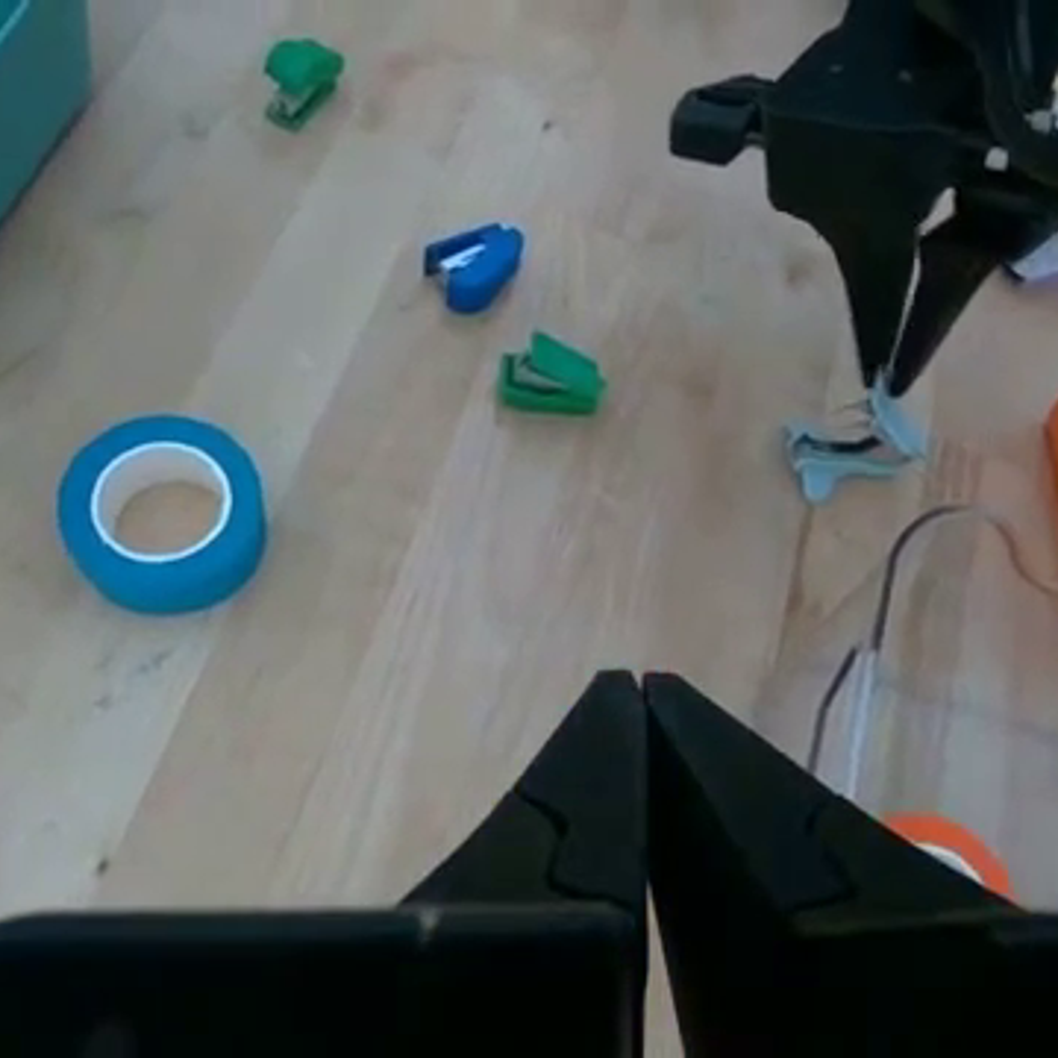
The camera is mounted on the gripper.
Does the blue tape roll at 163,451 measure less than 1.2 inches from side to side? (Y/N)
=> N
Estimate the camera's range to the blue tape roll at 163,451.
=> 12.2 inches
